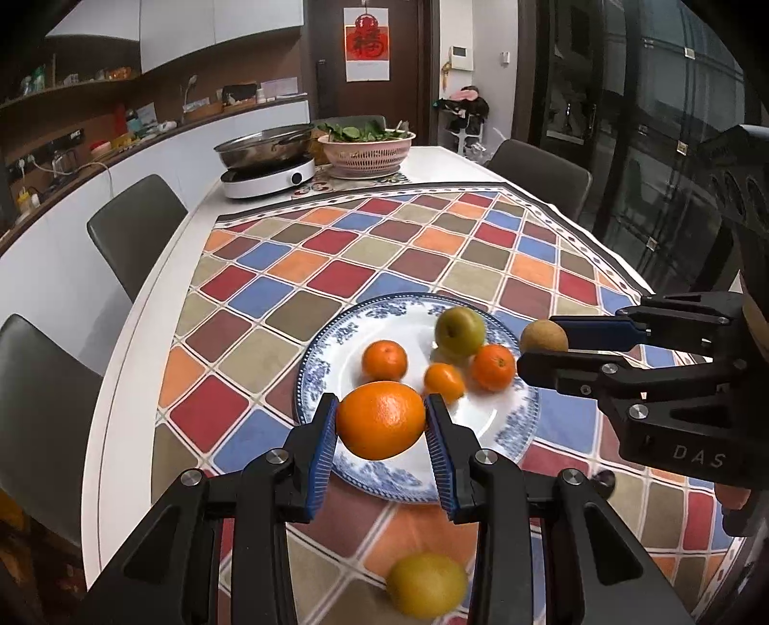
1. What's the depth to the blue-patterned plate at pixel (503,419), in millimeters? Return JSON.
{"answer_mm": 223}
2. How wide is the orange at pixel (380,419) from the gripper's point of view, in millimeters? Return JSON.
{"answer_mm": 33}
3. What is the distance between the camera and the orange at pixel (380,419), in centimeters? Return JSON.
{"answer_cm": 10.2}
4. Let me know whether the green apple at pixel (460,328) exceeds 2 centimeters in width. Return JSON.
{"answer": true}
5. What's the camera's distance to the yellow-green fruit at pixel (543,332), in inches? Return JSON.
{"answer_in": 5.7}
